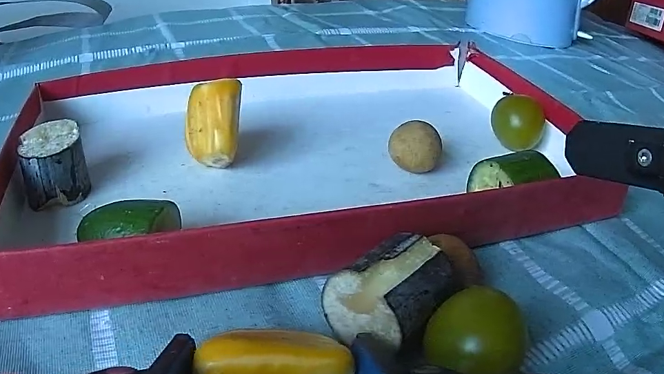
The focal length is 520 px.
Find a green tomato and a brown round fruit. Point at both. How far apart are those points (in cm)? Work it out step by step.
Green tomato: at (476, 333), depth ≈ 14.3 cm
Brown round fruit: at (415, 145), depth ≈ 26.0 cm
Gap across the image ≈ 7.4 cm
Depth gap = 26.0 − 14.3 = 11.7 cm
Distance = √(gap across the image² + depth gap²) = √(7.4² + 11.7²) = 13.8 cm
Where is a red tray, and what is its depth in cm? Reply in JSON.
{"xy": [210, 266], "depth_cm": 18.5}
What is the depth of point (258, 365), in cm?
13.0
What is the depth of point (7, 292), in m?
0.172
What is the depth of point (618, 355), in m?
0.165
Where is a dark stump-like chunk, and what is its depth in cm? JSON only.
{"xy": [55, 163], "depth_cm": 23.0}
